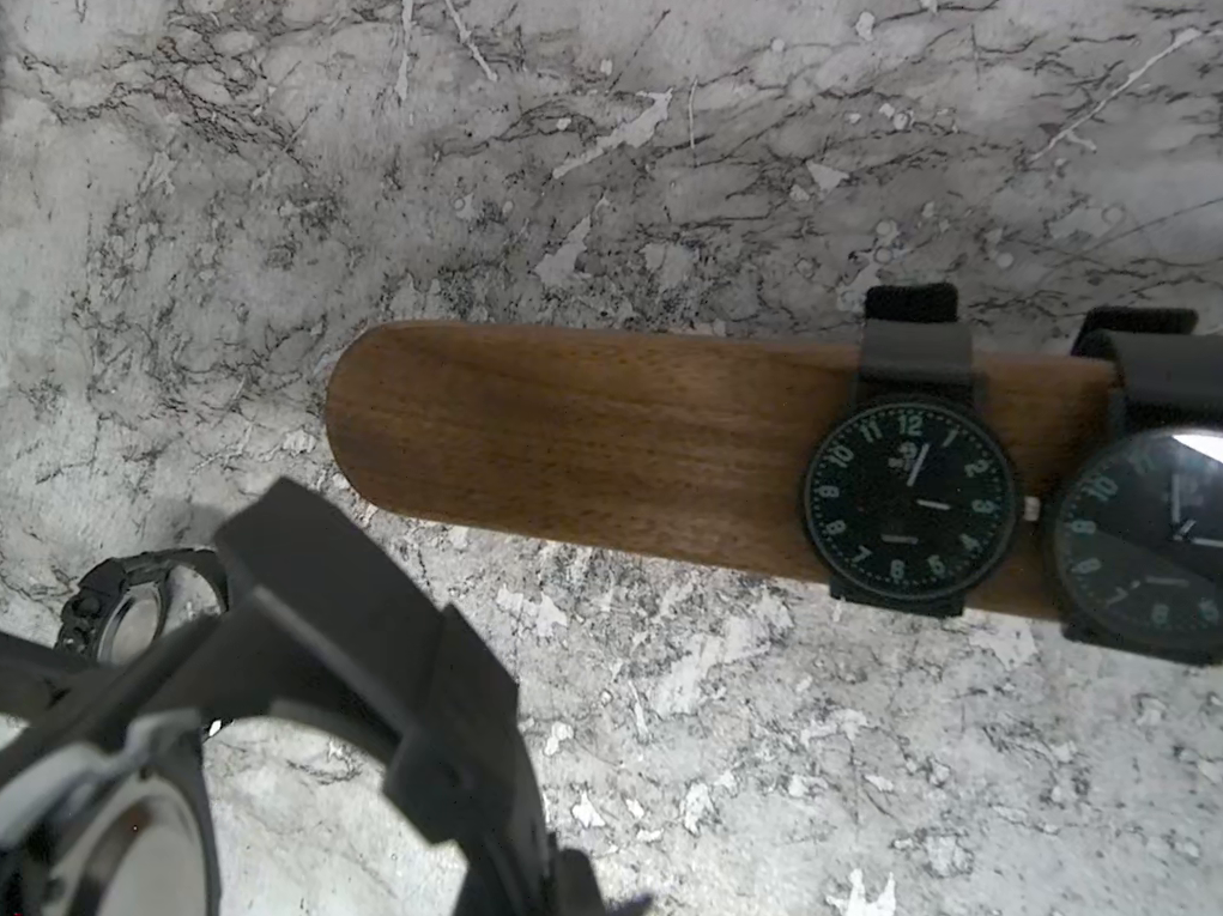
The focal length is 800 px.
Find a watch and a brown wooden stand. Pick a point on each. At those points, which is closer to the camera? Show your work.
Watch: at (907, 495), depth ≈ 15.9 cm
Brown wooden stand: at (579, 450), depth ≈ 19.3 cm
Compare the depths: 15.9 < 19.3
Closer to the camera: watch
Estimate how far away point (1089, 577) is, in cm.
14.9
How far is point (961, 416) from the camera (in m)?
0.153
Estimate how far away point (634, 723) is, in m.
0.265
